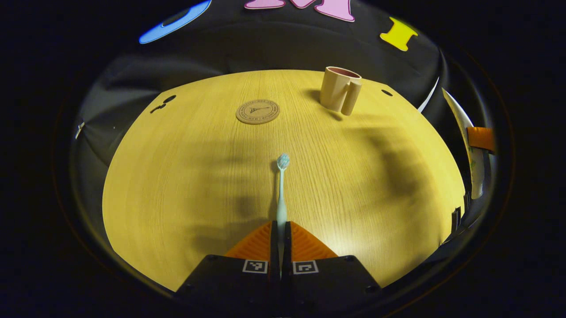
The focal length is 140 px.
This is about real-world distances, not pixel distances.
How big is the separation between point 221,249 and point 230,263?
0.097 m

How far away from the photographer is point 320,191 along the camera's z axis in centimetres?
18.1

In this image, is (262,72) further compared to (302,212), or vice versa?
(262,72)

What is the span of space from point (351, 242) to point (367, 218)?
0.144 ft

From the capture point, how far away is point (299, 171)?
0.649ft

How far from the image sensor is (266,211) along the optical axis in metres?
0.164

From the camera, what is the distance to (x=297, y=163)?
20.5 cm

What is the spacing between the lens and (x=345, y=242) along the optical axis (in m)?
0.139

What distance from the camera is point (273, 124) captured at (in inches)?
9.95

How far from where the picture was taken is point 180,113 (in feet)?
0.915

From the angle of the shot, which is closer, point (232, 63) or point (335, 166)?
point (335, 166)

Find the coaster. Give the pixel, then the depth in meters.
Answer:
[258,111], 0.275 meters

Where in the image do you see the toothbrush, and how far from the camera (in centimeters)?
[281, 194], 16.5 centimeters

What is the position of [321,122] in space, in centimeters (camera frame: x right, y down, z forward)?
(7.7, -8.9, 26.1)

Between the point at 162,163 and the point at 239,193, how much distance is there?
0.563 ft

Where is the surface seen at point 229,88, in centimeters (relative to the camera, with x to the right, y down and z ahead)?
(-15.6, -24.3, 34.2)

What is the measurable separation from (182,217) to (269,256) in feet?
0.493

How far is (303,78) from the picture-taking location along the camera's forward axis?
1.313ft

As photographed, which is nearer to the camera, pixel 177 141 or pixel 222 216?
pixel 222 216
